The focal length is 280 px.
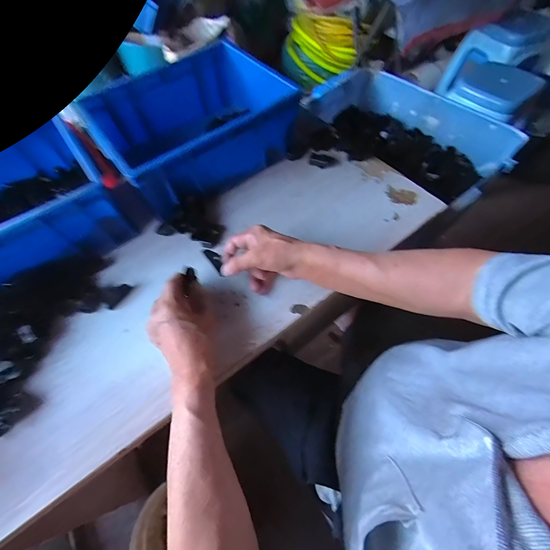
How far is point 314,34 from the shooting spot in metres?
1.47

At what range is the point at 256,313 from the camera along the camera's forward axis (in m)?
0.43

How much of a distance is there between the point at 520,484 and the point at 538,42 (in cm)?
182.9

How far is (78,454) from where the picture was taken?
35.3 centimetres

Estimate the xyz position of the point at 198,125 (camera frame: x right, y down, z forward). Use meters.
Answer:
(-0.180, -0.354, 0.650)

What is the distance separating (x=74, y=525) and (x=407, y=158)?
57.39 inches

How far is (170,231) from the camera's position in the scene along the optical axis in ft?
1.64

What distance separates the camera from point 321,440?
1.547 feet

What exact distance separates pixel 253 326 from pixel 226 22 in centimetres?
123.7

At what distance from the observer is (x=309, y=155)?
1.882ft

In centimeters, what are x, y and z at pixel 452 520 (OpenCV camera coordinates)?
(12.3, 17.0, 19.1)

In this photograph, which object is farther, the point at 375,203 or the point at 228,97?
the point at 228,97

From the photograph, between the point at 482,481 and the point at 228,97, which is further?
the point at 228,97

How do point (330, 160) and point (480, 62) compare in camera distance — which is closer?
point (330, 160)

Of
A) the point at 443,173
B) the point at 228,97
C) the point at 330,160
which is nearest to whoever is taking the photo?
the point at 330,160

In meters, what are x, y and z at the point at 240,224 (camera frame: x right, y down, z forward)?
(-0.065, -0.095, 0.516)

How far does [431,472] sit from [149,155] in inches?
28.38

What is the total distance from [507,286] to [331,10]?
163.3cm

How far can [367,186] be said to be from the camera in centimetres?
53.4

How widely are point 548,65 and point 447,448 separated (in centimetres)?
193.5

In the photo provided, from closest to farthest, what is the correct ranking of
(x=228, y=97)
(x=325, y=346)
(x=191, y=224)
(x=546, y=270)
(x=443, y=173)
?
(x=546, y=270), (x=191, y=224), (x=228, y=97), (x=443, y=173), (x=325, y=346)

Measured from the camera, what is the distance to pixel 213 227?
50.5cm

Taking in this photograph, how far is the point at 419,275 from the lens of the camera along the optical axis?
329 millimetres
